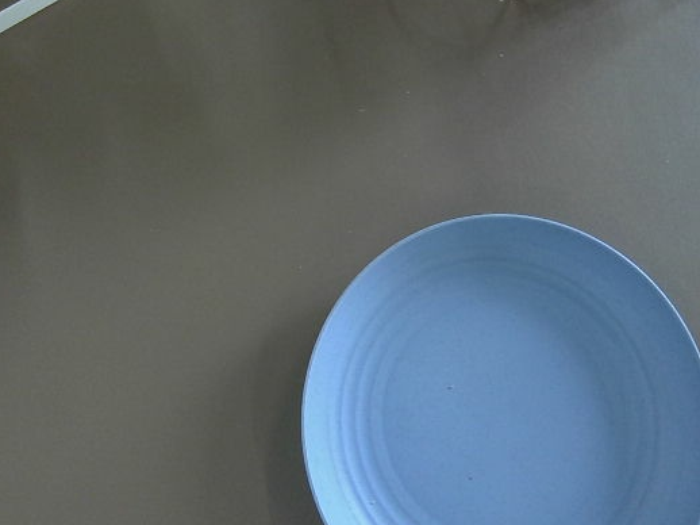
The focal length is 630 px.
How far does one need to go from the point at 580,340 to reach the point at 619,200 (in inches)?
3.76

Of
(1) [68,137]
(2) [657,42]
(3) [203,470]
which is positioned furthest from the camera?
(2) [657,42]

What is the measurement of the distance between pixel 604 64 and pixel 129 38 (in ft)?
1.02

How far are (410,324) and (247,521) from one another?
0.14 m

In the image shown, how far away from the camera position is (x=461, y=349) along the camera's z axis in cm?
36.4

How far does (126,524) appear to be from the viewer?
13.27 inches

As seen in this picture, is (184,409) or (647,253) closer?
(184,409)

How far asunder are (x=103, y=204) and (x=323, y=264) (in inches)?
5.33

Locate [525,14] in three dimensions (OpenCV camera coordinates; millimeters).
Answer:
(117, -166, 419)

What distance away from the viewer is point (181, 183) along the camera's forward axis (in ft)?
1.25

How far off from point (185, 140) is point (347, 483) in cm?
22.3

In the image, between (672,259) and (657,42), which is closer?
(672,259)

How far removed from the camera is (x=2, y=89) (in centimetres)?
38.7

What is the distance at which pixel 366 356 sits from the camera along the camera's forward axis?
355mm

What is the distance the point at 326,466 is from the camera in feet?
1.09

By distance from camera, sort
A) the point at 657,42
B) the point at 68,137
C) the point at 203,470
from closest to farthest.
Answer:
1. the point at 203,470
2. the point at 68,137
3. the point at 657,42

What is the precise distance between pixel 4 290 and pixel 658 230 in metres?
0.39

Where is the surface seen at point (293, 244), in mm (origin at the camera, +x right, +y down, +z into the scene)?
(-34, -11, 377)

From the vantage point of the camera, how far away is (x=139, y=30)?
0.40m

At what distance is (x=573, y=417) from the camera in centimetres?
35.9

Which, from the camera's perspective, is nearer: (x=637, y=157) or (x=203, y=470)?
(x=203, y=470)

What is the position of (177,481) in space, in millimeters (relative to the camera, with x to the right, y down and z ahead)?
(-94, 119, 343)

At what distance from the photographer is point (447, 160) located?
1.293 feet
